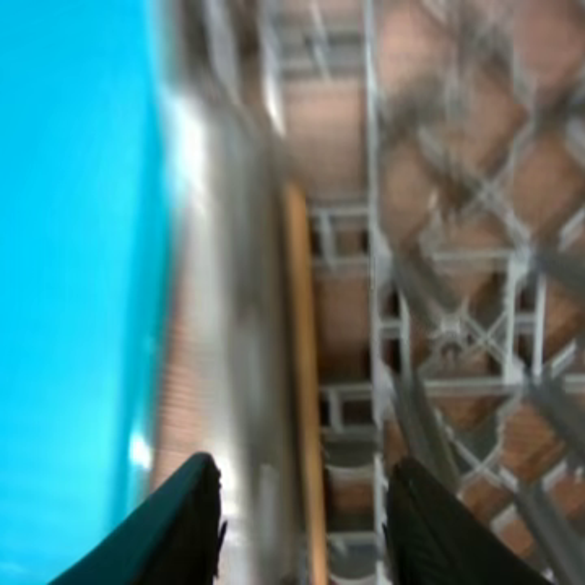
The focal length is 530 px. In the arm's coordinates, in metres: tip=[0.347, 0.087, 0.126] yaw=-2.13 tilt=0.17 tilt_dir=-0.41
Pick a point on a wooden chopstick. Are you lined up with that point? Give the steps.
Wooden chopstick: at (301, 325)
Going straight down, the gripper lands at: (309, 303)
Offset right in the image ≈ -0.004 m
Offset up in the image ≈ -0.008 m
Image right, in the arm's axes = (cos(yaw), sin(yaw)) = (cos(-2.13), sin(-2.13)) = (-0.531, -0.848)
Image up, in the arm's axes = (-sin(yaw), cos(yaw)) = (0.848, -0.531)
Move = offset right × image right + offset up × image up = -0.004 × (-0.531, -0.848) + (-0.008) × (0.848, -0.531) = (-0.005, 0.008) m
Goal = tip + move = (0.347, 0.087) + (-0.005, 0.008) = (0.342, 0.095) m
Distance to move = √((-0.005)² + 0.008²) = 0.009 m
Lined up (within 0.02 m)? 0.009 < 0.02, so yes
